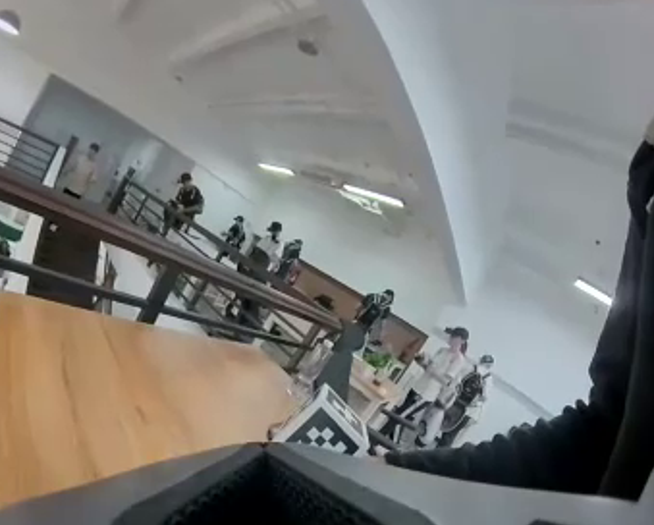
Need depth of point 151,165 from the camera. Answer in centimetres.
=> 452.8 cm
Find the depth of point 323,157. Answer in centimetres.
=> 480.8 cm
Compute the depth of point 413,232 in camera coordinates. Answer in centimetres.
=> 461.7 cm
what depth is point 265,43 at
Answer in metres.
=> 2.957 m
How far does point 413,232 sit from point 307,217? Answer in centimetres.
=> 193.2 cm
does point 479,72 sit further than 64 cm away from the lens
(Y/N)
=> Y
